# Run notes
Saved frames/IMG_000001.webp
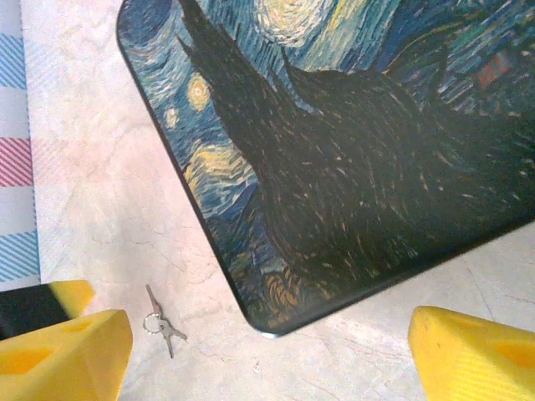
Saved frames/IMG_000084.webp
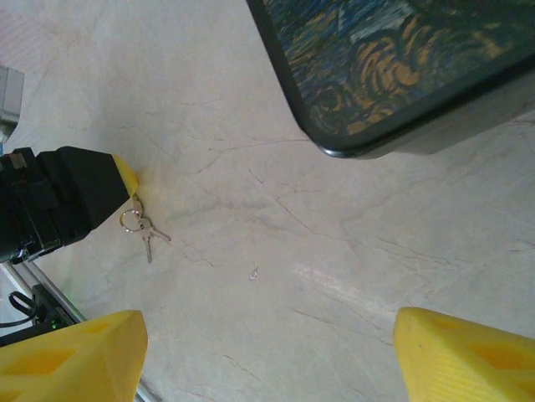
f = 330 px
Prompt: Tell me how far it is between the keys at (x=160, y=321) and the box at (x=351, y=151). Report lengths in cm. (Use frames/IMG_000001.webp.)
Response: 30.5

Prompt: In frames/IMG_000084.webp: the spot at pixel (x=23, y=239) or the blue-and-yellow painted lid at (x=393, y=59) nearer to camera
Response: blue-and-yellow painted lid at (x=393, y=59)

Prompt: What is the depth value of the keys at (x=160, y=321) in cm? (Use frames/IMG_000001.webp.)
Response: 33.3

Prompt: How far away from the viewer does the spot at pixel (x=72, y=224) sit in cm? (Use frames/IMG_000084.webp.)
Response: 21.5

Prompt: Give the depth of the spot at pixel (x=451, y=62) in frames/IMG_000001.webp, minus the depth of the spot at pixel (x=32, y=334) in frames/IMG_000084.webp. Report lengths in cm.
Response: -29.6

